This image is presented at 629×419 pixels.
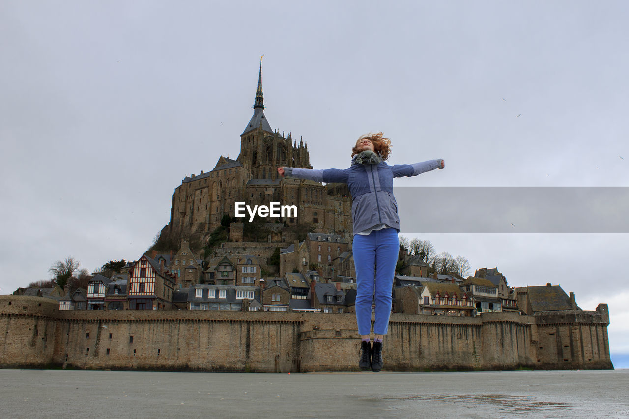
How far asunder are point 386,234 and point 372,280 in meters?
0.68

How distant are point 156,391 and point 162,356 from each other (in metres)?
40.8

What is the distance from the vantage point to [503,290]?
73.6 metres

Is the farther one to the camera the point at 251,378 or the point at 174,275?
the point at 174,275

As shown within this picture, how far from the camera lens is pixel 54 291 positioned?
7262 centimetres

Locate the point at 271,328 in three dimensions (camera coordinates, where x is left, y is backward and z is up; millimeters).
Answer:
(4090, -53156, -11442)

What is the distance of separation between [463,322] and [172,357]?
98.4 ft

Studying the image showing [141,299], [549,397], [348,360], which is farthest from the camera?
[141,299]

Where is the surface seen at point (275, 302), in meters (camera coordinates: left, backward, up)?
(4.50, -64.44, -10.83)

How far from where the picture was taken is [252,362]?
5153 cm

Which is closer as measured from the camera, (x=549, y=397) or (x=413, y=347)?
(x=549, y=397)

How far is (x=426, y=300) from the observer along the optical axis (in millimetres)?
64938

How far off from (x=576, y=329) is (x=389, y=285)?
60372mm

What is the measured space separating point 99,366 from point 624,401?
1983 inches

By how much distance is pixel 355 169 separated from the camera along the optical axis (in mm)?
8195

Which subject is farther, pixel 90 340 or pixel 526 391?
pixel 90 340

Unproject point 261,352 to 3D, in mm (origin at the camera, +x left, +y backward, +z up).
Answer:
(4984, -52125, -13492)

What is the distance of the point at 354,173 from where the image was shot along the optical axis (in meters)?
8.14

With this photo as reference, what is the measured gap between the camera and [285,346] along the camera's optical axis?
52.9 meters

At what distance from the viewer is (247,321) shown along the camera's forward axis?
52.6 m

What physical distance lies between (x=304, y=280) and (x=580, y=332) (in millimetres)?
33754

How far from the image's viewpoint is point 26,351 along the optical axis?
50375mm

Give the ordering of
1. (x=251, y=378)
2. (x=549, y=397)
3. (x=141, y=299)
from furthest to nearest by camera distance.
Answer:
(x=141, y=299) > (x=251, y=378) > (x=549, y=397)
